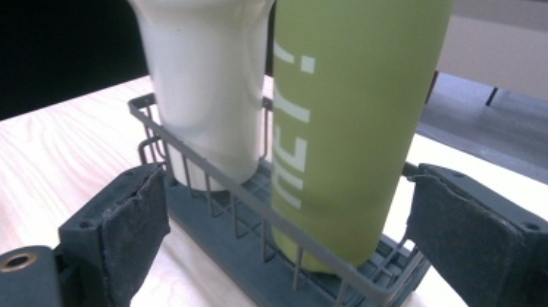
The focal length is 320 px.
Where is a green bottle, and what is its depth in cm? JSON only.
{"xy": [360, 28], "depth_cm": 10.5}
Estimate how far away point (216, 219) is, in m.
0.264
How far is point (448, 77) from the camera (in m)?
2.244
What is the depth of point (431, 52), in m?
0.115
